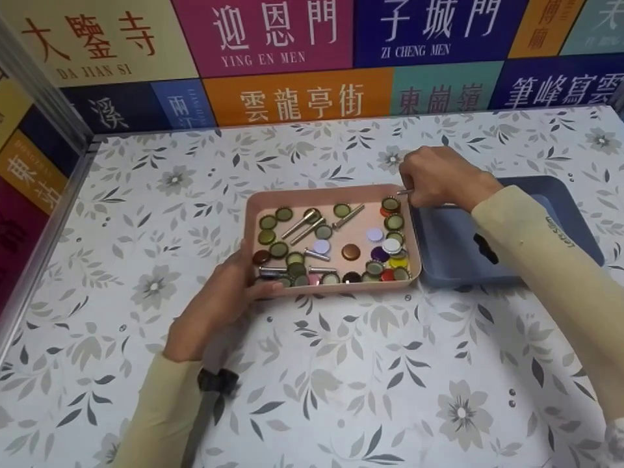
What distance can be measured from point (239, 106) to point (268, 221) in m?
0.31

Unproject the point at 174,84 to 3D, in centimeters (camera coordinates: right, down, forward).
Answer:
(-27.7, -30.1, 72.1)

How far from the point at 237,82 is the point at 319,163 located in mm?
243

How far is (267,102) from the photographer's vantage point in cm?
74.7

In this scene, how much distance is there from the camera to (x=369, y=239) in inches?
22.14

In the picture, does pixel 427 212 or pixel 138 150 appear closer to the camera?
pixel 427 212

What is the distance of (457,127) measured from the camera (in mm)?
700

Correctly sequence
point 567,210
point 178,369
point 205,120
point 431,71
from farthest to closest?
point 205,120
point 431,71
point 567,210
point 178,369

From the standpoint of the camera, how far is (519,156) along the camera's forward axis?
2.109 ft

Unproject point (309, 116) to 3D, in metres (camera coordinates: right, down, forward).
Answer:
(-0.004, -0.262, 0.772)

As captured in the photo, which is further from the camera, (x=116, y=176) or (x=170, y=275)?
(x=116, y=176)

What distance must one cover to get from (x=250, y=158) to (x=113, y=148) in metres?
0.29

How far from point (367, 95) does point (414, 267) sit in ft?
1.36

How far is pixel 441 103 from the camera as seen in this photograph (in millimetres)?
749

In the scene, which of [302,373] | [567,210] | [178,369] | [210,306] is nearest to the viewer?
[178,369]

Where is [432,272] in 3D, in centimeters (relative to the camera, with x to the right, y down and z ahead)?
(19.0, 5.9, 52.2)

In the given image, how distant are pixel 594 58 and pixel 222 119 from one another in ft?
2.61

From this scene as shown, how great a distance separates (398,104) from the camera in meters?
0.74

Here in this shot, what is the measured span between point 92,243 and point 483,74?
2.673 ft

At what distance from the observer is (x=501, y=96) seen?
735mm

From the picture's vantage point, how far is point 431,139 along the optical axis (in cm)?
68.5

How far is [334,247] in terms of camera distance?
55.7 cm
